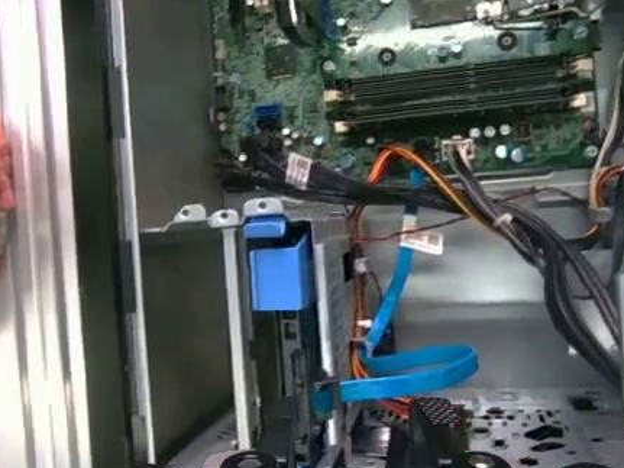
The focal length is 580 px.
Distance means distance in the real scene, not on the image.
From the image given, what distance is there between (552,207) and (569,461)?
0.487 ft

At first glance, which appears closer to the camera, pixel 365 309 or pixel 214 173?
pixel 365 309

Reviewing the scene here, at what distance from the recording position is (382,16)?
369mm

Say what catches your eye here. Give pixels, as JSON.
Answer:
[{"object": "blue data cable", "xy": [417, 367]}]

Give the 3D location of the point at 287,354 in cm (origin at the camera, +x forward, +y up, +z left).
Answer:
(25.3, -5.2, 1.1)

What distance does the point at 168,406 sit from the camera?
29.9 centimetres

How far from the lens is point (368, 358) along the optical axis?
0.970 feet

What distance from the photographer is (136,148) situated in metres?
0.27

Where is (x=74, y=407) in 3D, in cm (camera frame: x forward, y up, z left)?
(46.4, -13.8, 18.8)

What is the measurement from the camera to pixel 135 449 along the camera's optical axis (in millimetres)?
255

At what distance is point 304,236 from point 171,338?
0.360 ft

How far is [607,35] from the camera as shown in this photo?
345 millimetres

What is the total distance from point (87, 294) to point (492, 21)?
28.2cm

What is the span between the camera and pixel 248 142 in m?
0.34

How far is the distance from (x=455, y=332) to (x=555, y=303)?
0.13m

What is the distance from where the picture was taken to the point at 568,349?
1.202ft

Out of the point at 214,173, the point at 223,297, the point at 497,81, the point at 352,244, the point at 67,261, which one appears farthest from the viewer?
the point at 67,261

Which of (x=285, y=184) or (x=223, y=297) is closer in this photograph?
(x=285, y=184)
